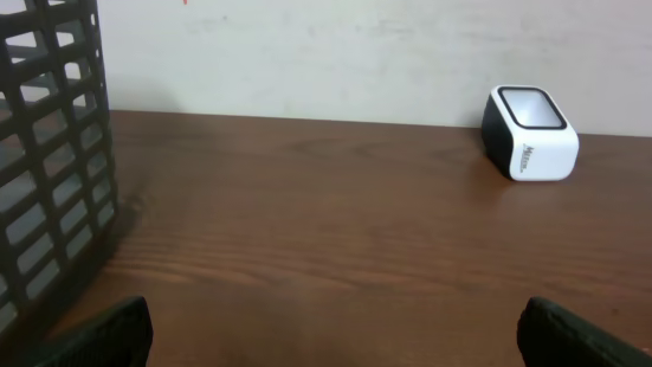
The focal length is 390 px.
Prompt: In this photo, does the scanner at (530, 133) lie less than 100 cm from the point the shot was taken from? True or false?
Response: True.

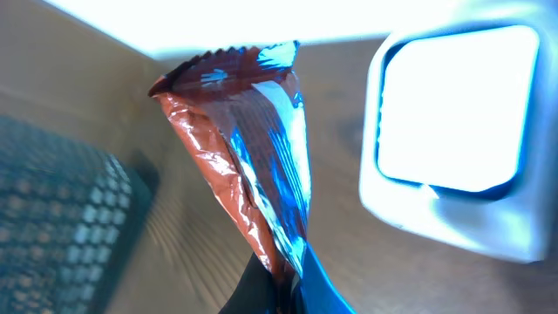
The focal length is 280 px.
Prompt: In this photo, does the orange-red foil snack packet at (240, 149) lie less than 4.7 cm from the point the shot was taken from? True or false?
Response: False.

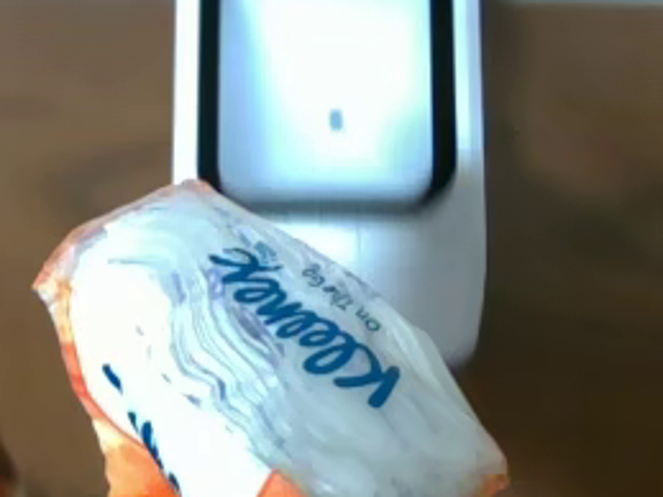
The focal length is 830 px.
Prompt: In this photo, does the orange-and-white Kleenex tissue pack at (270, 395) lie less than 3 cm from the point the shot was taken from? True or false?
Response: False.

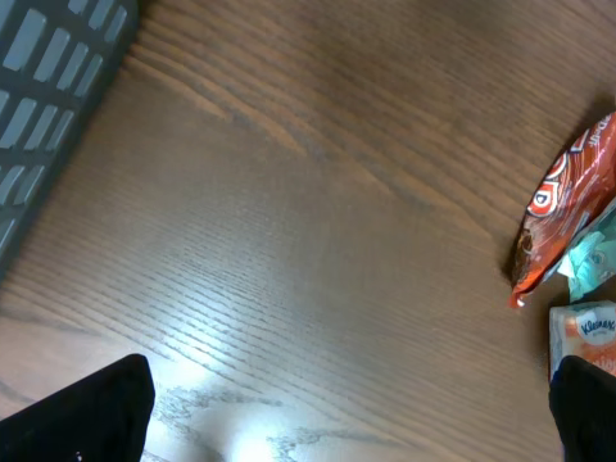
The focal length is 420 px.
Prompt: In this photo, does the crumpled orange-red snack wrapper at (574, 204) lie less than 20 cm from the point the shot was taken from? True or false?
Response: False.

